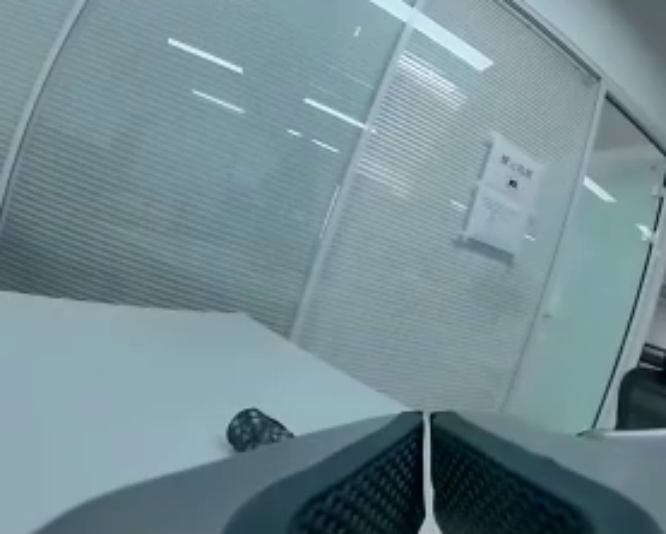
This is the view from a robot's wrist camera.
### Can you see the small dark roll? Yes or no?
Yes.

